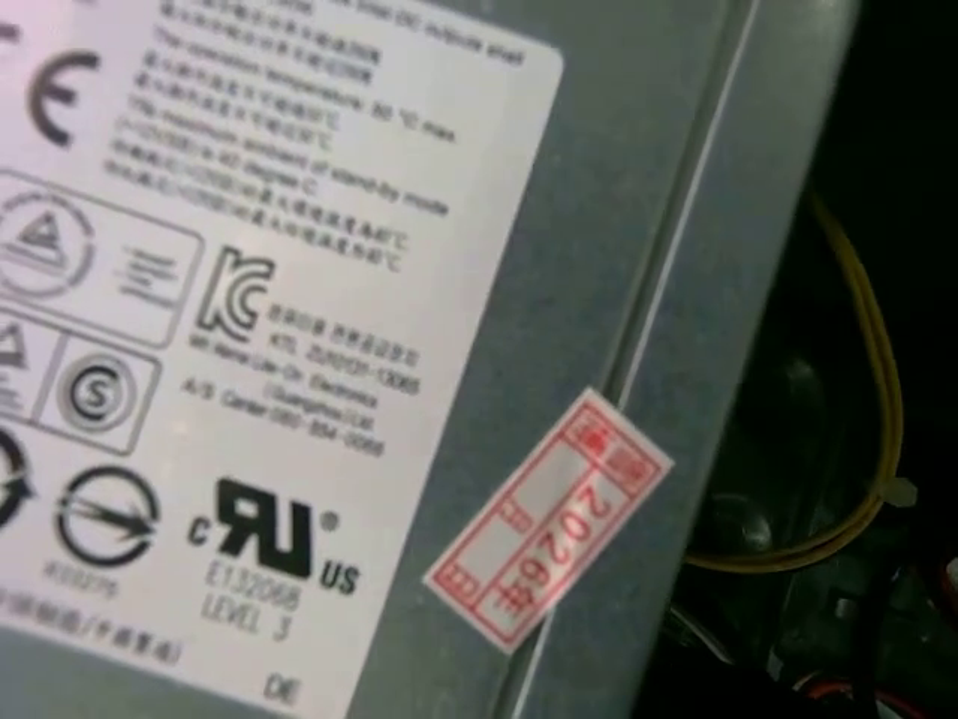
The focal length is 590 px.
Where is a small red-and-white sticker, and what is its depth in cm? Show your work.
Location: (574, 493)
Endpoints: (466, 617), (633, 425)
Size in pixels = √((633 − 466)² + (617 − 425)²) = 254 px
Physical size ≈ 1.5 cm
Distance from the camera = focal length × physical size ÷ size in pixels = 590 × 1.5 ÷ 254 = 3.5 cm
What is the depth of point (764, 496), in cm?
19.1
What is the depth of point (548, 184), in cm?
3.6
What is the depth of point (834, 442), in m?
0.188
